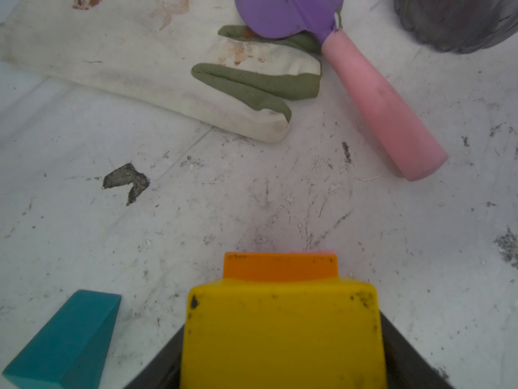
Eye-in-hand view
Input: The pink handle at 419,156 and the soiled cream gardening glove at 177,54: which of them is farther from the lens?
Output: The soiled cream gardening glove.
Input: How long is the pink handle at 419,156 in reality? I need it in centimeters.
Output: 10.1cm.
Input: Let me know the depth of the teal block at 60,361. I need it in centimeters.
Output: 10.7cm.
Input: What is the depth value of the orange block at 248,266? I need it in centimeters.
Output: 11.0cm.
